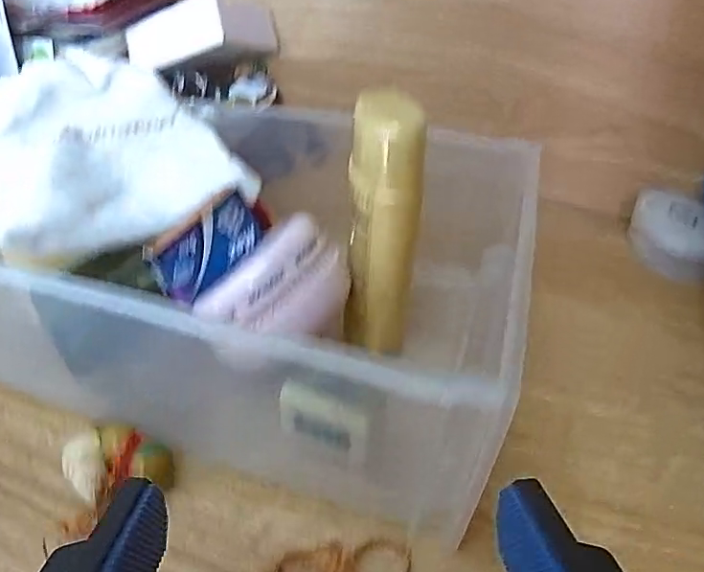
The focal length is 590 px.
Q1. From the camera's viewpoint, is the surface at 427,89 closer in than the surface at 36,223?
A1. no

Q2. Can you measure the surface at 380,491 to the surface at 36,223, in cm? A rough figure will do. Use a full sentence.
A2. The 3D distance between the surface at 380,491 and the surface at 36,223 comes to 14 cm.

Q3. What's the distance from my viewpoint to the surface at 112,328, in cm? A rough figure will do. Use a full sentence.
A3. Judging by eye, the surface at 112,328 is 17 cm from the camera.

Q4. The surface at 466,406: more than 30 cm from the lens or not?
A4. no

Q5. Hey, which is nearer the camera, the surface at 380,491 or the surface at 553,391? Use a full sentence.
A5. From the camera's viewpoint, the closer of the surface at 380,491 and the surface at 553,391 is the surface at 380,491.

